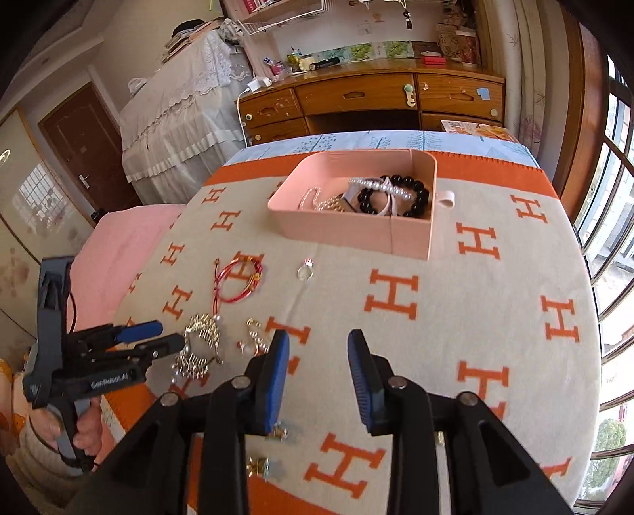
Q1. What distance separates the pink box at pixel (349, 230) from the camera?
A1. 9.1 in

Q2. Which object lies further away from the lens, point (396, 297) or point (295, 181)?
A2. Point (295, 181)

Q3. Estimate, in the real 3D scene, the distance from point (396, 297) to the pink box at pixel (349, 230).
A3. 3.1 in

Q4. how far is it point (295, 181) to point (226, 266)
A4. 5.5 in

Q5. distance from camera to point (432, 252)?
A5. 8.6 in

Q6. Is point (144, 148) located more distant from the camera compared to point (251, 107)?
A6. Yes

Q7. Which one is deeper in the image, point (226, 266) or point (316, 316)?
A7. Point (226, 266)

